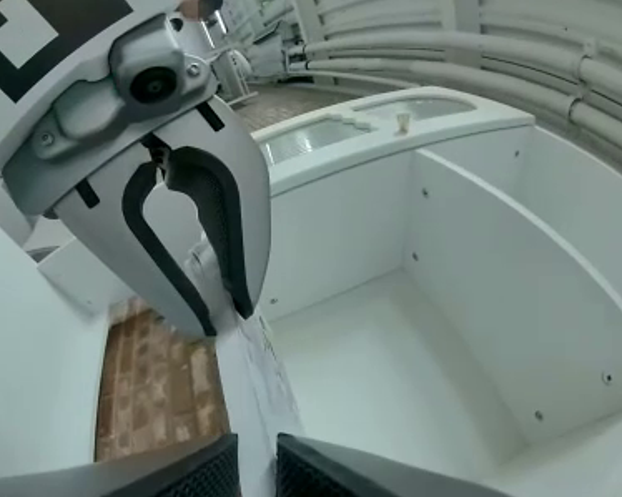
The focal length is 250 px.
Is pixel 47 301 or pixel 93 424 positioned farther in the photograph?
pixel 47 301

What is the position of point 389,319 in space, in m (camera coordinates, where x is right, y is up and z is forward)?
(0.139, -0.118, 0.420)

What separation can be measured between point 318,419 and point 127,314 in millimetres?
738

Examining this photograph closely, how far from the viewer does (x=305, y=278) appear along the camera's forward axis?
44.0 centimetres

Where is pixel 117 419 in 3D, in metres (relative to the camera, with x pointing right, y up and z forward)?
(-0.495, -0.428, 0.422)

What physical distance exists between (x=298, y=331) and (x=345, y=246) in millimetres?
172

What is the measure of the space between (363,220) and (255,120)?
1.937 meters

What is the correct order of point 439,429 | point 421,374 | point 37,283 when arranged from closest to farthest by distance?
point 439,429 → point 421,374 → point 37,283

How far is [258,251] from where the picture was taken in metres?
0.127

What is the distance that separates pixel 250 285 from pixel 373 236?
1.134ft

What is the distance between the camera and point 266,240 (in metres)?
0.129

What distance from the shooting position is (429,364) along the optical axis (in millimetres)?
348

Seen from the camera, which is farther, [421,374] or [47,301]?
[47,301]

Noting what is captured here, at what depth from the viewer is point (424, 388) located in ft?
1.060

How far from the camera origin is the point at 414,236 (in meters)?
0.437

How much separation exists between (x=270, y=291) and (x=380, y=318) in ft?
0.648

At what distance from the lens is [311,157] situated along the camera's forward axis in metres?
0.350

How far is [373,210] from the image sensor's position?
1.343 feet

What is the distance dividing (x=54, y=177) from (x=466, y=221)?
387mm

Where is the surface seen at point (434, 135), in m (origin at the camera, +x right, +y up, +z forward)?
(0.187, 0.173, 0.369)

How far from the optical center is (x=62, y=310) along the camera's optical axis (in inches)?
18.05

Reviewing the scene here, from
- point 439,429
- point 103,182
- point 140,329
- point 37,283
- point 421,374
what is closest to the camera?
point 103,182

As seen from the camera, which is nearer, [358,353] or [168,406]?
[358,353]
